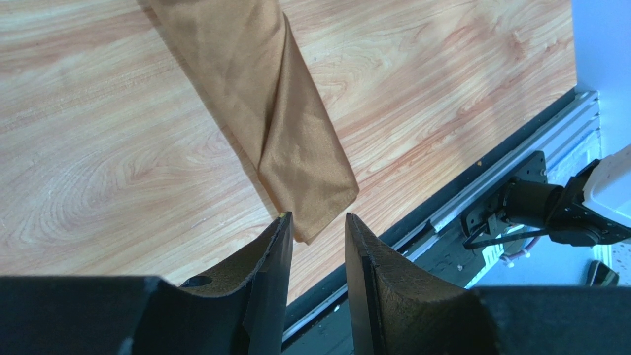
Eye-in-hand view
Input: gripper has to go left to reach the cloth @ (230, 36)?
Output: Yes
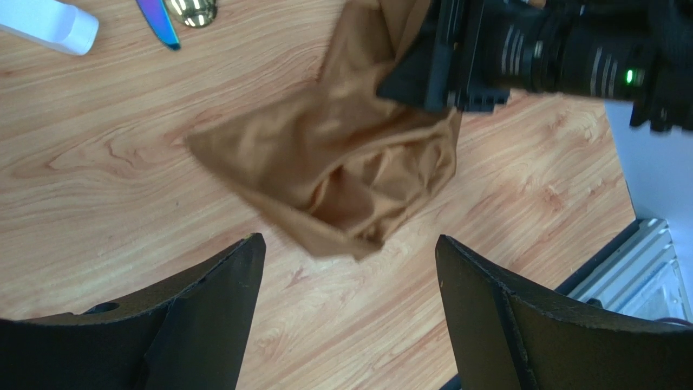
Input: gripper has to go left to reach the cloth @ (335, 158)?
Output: Yes
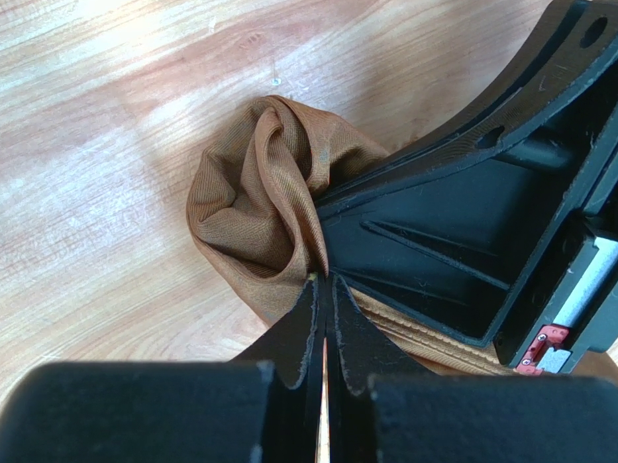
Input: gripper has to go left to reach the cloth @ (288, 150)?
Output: Yes
